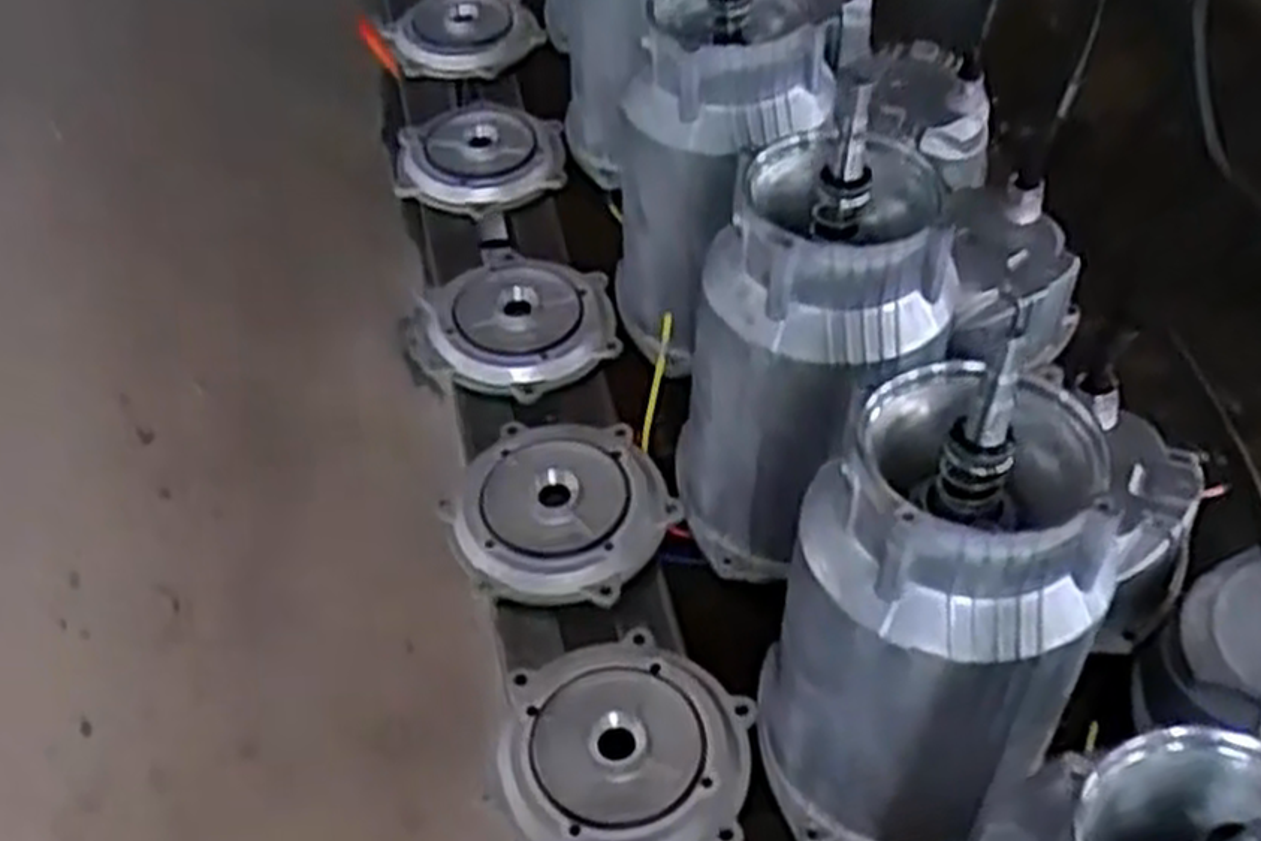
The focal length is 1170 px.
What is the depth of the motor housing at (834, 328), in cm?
58.8
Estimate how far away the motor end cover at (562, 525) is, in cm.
67.3
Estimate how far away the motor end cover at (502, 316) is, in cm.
77.8
